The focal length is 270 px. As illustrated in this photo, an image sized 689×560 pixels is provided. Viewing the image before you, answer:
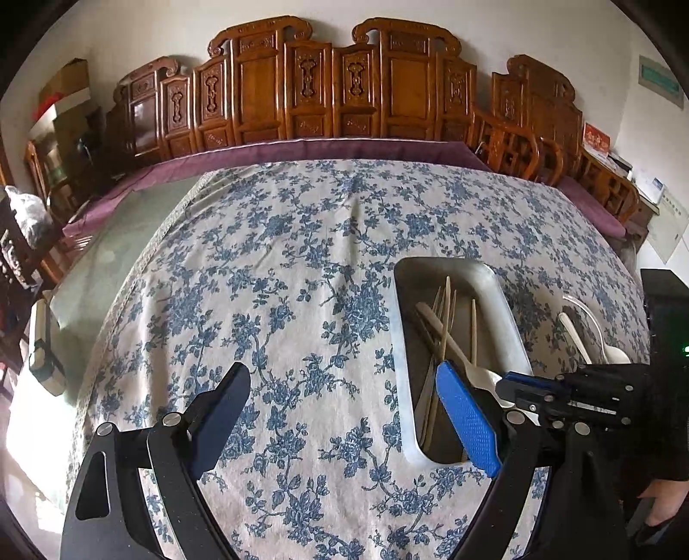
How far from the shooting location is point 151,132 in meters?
0.972

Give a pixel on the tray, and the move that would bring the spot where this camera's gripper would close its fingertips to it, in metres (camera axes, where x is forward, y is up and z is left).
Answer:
(504,310), offset (0.108, 0.017, -0.166)

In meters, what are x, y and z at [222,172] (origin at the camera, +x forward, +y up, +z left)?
(0.561, 0.299, 0.303)

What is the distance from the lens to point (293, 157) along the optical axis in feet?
2.920

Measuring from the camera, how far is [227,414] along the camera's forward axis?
8.6cm

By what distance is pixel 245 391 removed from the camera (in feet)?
0.343

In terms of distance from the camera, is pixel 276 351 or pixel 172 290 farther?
pixel 172 290

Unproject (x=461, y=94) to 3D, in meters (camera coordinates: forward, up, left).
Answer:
(0.917, 0.956, -0.565)

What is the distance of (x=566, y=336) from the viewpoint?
26.7 centimetres

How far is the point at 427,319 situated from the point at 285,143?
1068 mm

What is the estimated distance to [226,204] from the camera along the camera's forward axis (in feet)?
1.520

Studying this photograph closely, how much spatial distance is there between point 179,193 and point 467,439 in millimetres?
689

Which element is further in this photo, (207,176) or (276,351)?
(207,176)

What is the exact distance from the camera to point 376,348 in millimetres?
268

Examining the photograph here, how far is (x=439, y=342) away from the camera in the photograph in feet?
0.862

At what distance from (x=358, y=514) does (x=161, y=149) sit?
64.81 inches

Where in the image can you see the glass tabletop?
(112, 259)

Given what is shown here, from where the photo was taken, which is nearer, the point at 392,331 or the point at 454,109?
the point at 392,331

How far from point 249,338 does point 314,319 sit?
75mm
